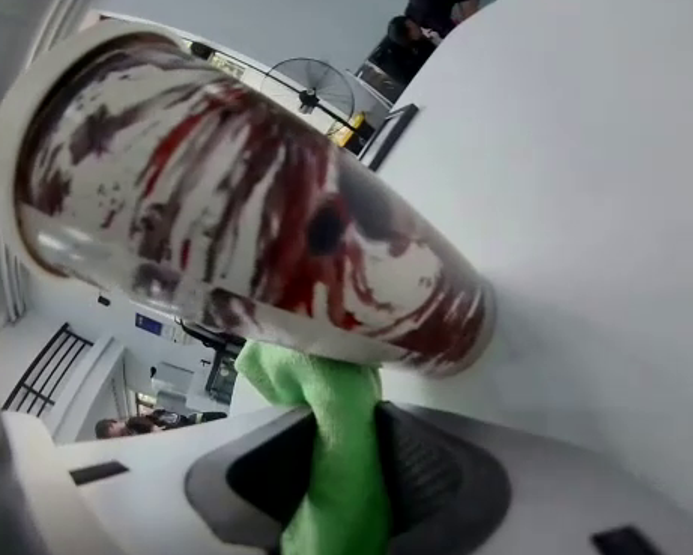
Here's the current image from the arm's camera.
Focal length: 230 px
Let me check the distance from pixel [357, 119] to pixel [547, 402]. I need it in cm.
268.2 centimeters.
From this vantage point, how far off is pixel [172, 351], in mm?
3024 millimeters.
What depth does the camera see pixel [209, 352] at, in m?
3.188 meters.
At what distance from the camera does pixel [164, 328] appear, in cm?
285.0 centimeters.
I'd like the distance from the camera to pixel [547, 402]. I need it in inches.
2.7 inches.
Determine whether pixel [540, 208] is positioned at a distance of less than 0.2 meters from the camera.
Yes.
